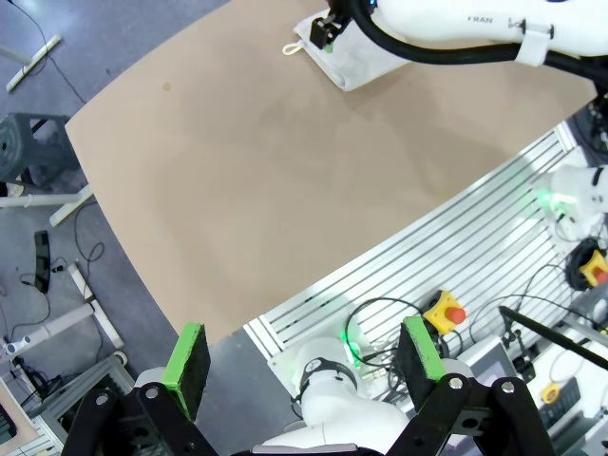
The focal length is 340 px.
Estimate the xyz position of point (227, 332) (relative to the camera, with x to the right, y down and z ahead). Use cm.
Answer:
(-15.4, 20.1, 67.5)

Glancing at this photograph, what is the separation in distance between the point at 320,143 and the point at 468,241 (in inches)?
17.76

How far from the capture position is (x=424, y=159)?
63.8 cm

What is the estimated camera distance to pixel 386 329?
31.91 inches

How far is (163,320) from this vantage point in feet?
5.345

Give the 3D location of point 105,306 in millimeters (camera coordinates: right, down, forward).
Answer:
(-1060, 387, 1622)

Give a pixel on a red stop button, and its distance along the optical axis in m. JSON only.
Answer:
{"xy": [446, 312], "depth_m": 0.729}

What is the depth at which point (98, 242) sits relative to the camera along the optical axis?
159.3 cm

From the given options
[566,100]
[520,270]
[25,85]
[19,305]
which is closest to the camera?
[566,100]

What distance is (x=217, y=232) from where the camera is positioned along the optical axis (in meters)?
0.656

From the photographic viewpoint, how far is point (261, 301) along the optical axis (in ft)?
2.190

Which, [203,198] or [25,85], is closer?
[203,198]

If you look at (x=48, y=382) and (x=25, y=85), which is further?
(x=48, y=382)

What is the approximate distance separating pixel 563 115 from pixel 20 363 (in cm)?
299.9

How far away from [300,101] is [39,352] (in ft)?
7.267

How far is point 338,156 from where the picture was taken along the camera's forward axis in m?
0.640

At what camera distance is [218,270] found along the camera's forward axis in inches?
26.09

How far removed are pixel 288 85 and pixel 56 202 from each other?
4.538 feet
